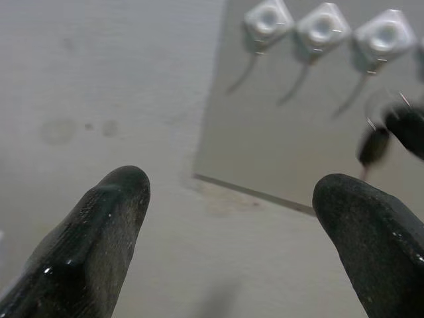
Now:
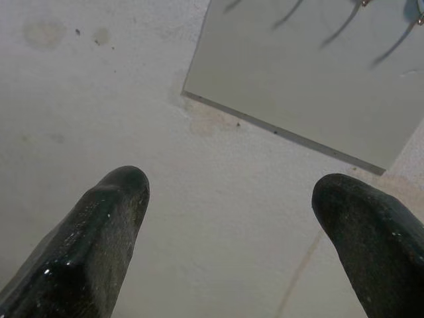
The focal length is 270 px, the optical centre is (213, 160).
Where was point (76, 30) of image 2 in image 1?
[87, 125]
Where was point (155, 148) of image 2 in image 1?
[171, 233]
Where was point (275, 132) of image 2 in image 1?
[297, 209]
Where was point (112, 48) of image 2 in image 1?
[121, 138]
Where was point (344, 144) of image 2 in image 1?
hidden
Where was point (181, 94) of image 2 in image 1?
[193, 177]
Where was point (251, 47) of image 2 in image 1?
[258, 125]
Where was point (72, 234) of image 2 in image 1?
on the gripper
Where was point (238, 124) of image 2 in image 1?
[255, 204]
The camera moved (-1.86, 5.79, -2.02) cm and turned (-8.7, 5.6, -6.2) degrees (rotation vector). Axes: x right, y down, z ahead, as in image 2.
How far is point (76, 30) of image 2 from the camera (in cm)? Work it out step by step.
Match in image 1: (87, 125)
Lens distortion: small
Corrected for the turn = (87, 125) rotated by (8.7, -5.6, 6.2) degrees = (55, 63)
Disparity in y = 63 - 30 = 33 px
Pixels from centre = 63 - 160 = -97 px
Depth = (focal length * move down - pixels from centre * move ahead) / disparity = (270 * 5.79 - (-97) * (-2.02)) / 33 = (1563.3 - 195.94) / 33 = 1367.36 / 33 = 41.4 cm
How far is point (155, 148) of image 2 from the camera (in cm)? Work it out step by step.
Match in image 1: (171, 233)
Lens distortion: small
Corrected for the turn = (171, 233) rotated by (8.7, -5.6, 6.2) degrees = (140, 185)
Disparity in y = 185 - 148 = 37 px
Pixels from centre = 185 - 160 = 25 px
Depth = (focal length * move down - pixels from centre * move ahead) / disparity = (270 * 5.79 - 25 * (-2.02)) / 37 = (1563.3 - (-50.5)) / 37 = 1613.8 / 37 = 43.6 cm
